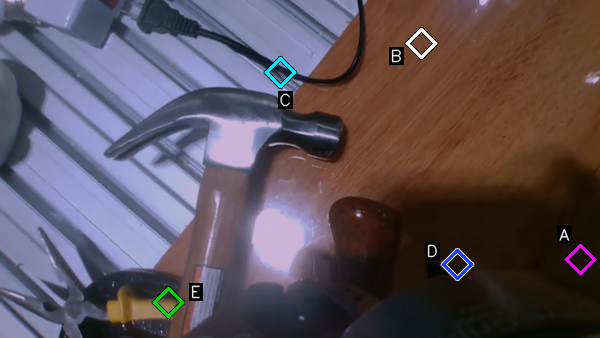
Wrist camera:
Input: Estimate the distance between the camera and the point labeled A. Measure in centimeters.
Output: 27.9 cm
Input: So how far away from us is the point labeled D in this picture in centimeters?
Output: 28.4 cm
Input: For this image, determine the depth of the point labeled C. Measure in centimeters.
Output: 30.8 cm
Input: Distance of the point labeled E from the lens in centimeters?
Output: 26.7 cm
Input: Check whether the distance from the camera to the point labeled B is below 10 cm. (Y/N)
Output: N
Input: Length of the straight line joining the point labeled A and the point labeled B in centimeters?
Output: 17.9 cm
